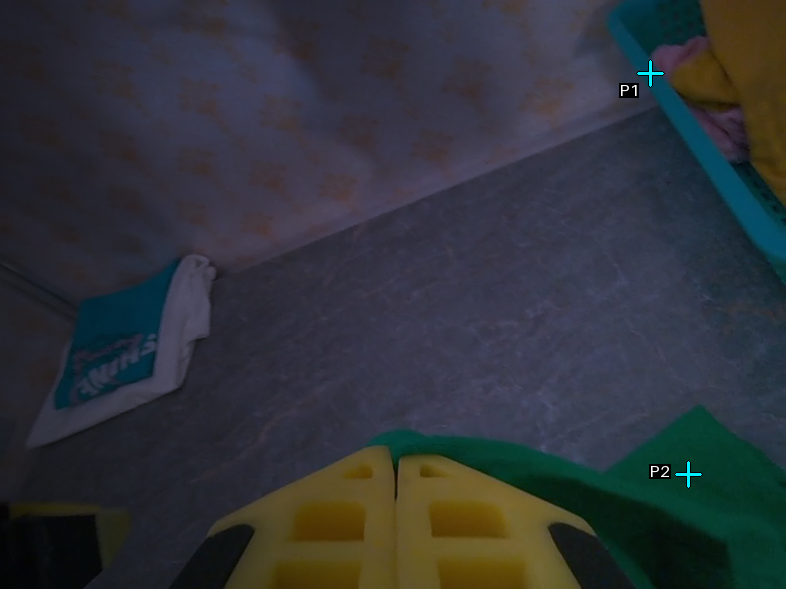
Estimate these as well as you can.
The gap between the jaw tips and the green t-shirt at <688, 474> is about 282 millimetres.
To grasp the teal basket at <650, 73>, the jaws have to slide right.
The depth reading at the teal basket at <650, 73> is 380 millimetres.
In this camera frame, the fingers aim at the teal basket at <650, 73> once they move up.
